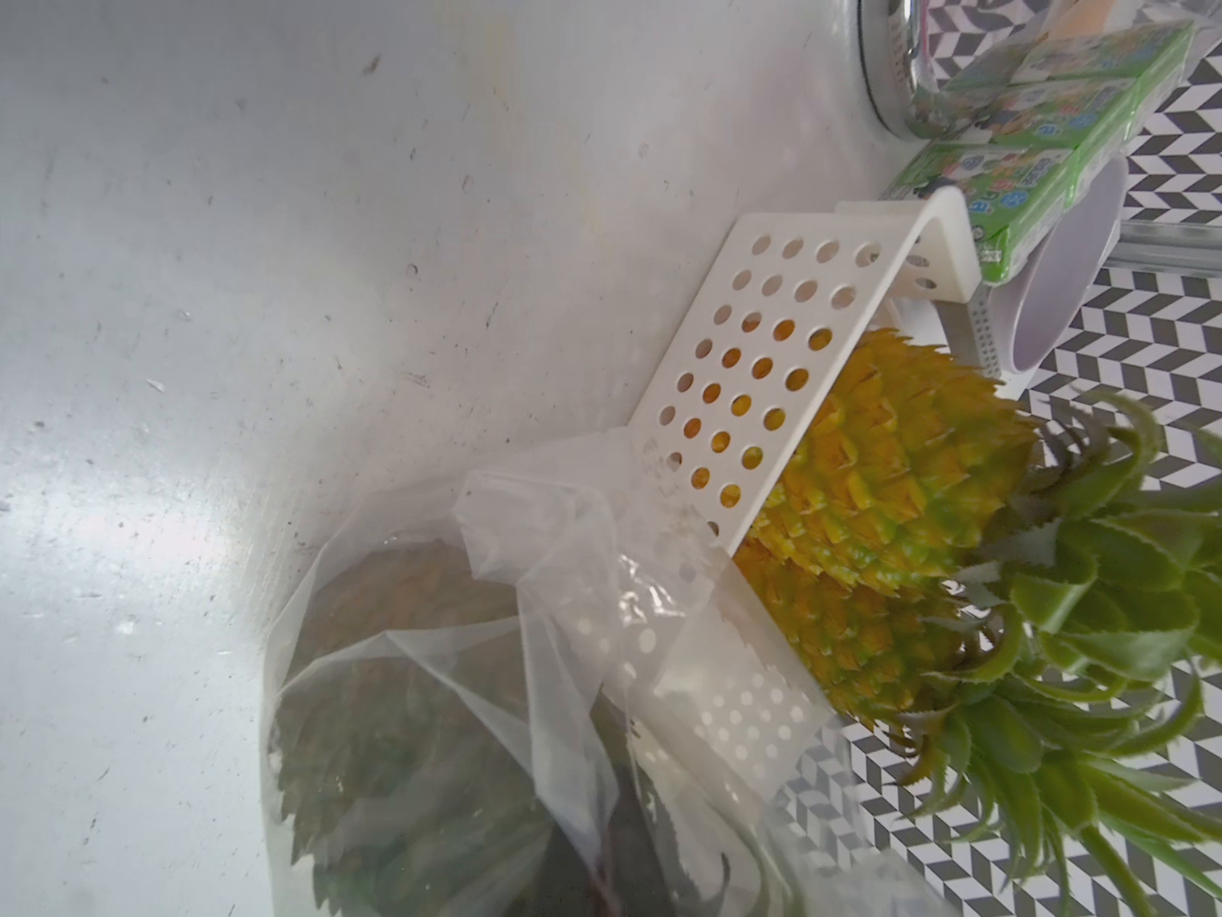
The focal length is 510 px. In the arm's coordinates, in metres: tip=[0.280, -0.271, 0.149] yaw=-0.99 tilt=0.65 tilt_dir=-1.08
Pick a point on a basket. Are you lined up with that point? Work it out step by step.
Basket: pixel (750, 358)
Where the gripper would land if lowered straight down: (353, 492)
Error right in the image ≈ 0.142 m
Error up in the image ≈ 0.031 m
Image right, in the arm's axes = (cos(yaw), sin(yaw)) = (cos(-0.99), sin(-0.99)) = (0.549, -0.836)
Image up, in the arm's axes = (-sin(yaw), cos(yaw)) = (0.836, 0.549)
Move = error right × image right + error up × image up = 0.142 × (0.549, -0.836) + 0.031 × (0.836, 0.549) = (0.104, -0.102) m
Goal = tip + move = (0.280, -0.271) + (0.104, -0.102) = (0.384, -0.373) m
Distance to move = √(0.104² + (-0.102)²) = 0.146 m
Lined up (within 0.02 m)? 0.146 ≥ 0.02, so no
